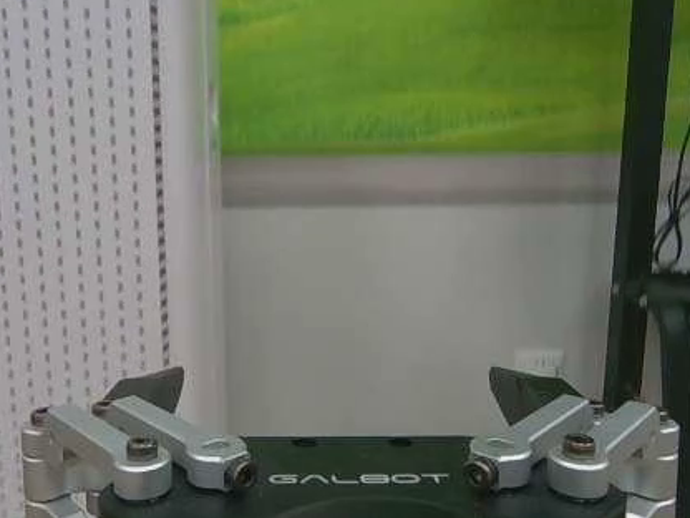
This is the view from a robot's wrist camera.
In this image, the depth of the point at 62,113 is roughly 52.9 cm.
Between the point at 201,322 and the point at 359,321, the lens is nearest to the point at 201,322.
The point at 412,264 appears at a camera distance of 112.5 cm.
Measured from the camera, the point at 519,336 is 116.7 cm away.
